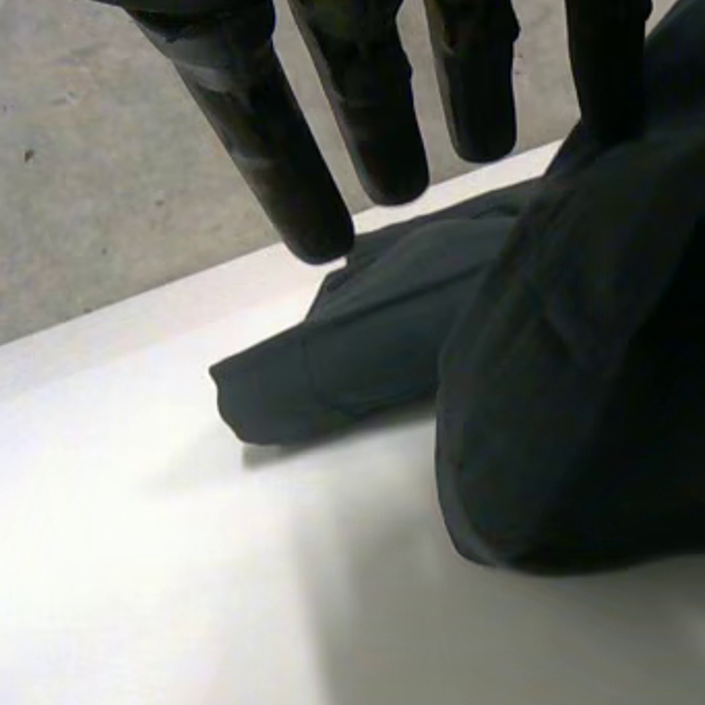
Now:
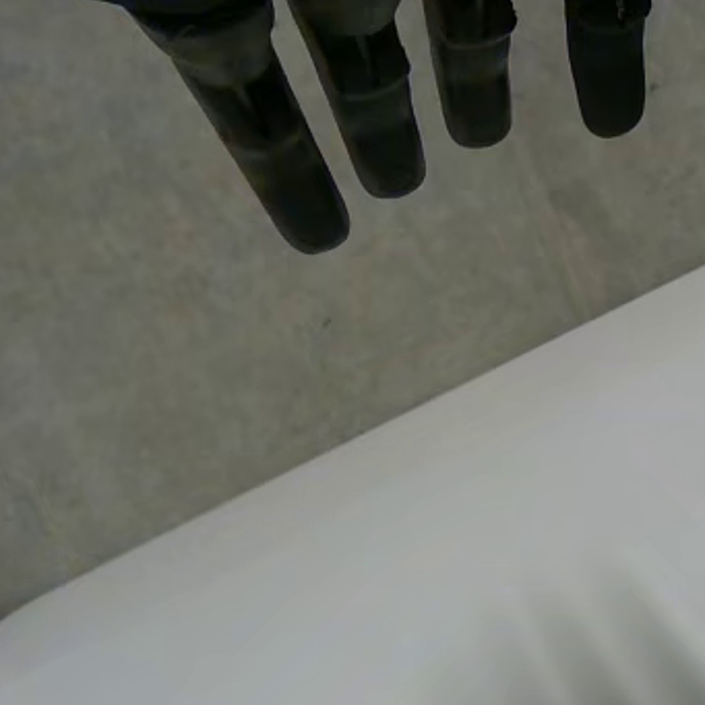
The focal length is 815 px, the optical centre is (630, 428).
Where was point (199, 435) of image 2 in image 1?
out of view
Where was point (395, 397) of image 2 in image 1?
[137, 269]
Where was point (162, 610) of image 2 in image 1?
out of view
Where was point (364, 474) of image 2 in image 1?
[62, 361]
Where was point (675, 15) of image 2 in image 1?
out of view
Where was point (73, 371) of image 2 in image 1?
out of view
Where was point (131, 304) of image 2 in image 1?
out of view
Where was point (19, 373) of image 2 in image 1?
out of view
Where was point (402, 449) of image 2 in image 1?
[124, 332]
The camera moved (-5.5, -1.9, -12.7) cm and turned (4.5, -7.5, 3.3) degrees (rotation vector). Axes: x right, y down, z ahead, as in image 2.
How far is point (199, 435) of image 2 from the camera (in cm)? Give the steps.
Same point in image 1: out of view, so can't triangulate
Depth by eye ≈ 66.2 cm
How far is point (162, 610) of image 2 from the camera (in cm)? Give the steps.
Same point in image 1: out of view, so can't triangulate
Depth by eye ≈ 53.1 cm
